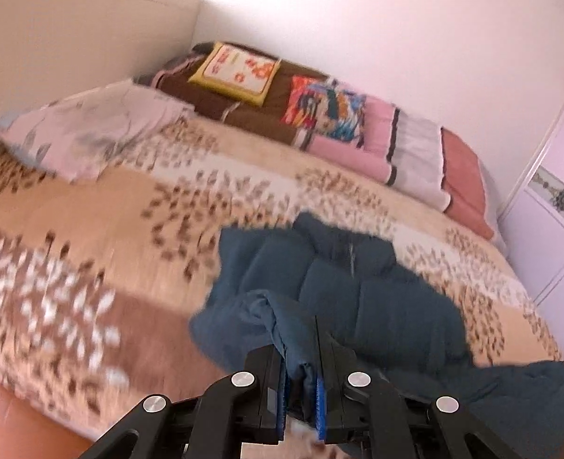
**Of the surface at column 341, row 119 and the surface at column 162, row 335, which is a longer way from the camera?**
surface at column 341, row 119

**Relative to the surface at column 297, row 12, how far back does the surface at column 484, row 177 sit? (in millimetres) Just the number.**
229

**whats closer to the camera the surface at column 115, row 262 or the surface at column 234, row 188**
surface at column 115, row 262

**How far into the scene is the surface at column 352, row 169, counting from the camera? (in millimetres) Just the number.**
1141

